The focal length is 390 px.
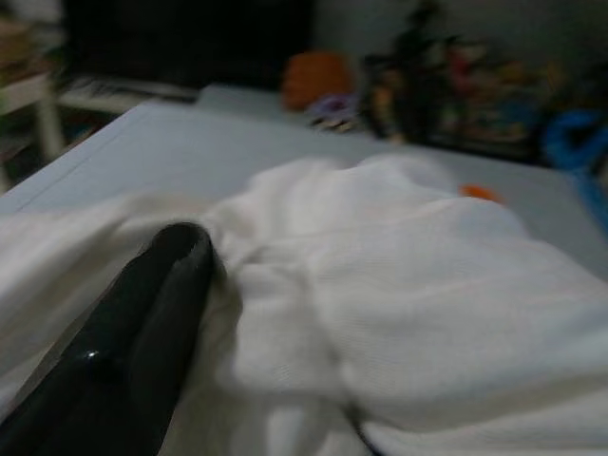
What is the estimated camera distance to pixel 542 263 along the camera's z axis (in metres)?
0.081

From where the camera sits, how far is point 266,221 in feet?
0.405

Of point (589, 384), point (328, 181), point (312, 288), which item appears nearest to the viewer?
point (589, 384)

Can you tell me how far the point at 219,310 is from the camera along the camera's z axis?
0.286ft

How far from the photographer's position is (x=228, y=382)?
77 mm

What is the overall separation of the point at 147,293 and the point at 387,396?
0.049 meters

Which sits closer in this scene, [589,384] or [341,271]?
[589,384]

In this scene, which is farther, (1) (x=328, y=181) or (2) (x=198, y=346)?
(1) (x=328, y=181)

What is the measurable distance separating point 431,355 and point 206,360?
4.5cm

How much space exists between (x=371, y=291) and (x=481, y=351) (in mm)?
24

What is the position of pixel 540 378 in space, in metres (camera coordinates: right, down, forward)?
(0.039, 0.025, 0.063)

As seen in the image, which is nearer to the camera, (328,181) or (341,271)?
(341,271)

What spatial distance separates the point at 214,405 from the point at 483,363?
0.168 feet

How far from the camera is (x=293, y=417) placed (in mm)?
75

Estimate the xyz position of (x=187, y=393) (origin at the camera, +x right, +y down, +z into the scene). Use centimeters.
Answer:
(-2.4, 3.4, 7.8)

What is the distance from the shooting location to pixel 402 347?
0.075 m

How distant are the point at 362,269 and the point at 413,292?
1.3 cm

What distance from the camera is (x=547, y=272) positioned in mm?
79

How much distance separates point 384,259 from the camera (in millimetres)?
87

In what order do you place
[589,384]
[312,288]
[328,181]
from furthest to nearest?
1. [328,181]
2. [312,288]
3. [589,384]

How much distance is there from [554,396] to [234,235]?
83 mm

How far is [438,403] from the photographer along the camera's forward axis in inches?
2.71

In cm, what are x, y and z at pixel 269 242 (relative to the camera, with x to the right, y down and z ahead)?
(-1.0, 0.4, 10.4)
